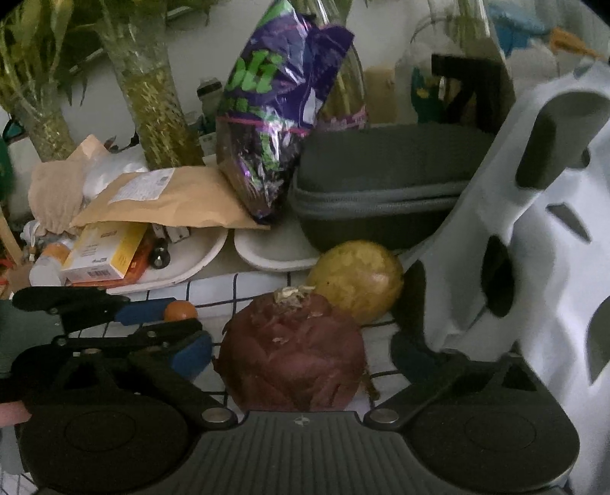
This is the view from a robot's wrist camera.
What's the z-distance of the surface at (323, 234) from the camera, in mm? 200 mm
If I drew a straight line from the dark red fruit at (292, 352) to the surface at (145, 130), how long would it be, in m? 0.328 m
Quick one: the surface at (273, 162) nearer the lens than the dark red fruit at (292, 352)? No
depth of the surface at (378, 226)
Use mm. 184 mm
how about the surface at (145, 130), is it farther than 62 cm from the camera No
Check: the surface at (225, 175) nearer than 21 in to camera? Yes
